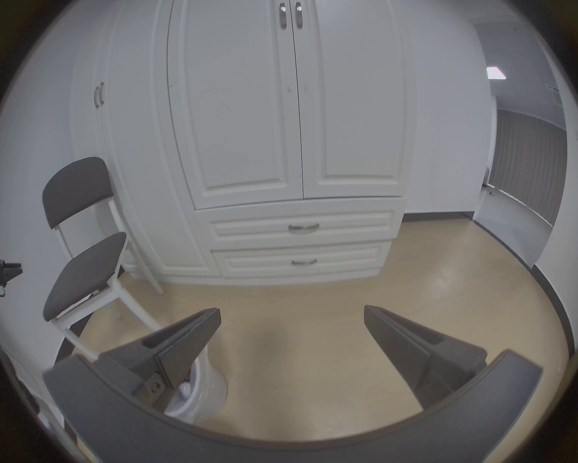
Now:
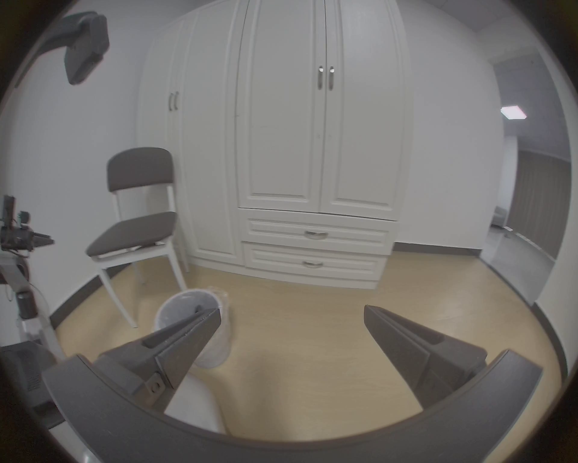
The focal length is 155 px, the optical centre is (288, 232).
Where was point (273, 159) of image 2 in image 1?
[227, 134]
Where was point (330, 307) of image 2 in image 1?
[333, 308]
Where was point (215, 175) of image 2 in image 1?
[158, 173]
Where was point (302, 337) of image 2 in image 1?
[308, 355]
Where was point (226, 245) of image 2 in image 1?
[195, 257]
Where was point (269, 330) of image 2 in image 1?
[268, 355]
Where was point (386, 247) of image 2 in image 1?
[392, 229]
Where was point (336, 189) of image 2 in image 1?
[323, 164]
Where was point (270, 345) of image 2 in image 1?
[272, 374]
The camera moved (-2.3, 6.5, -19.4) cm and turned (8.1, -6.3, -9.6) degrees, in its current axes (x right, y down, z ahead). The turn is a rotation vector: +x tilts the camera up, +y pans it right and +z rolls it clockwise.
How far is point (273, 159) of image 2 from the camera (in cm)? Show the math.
Match in image 1: (227, 134)
Lens distortion: too large to triangulate
Estimated depth ≈ 65.4 cm
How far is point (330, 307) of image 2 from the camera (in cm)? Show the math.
Match in image 1: (333, 308)
Lens distortion: too large to triangulate
Estimated depth ≈ 74.5 cm
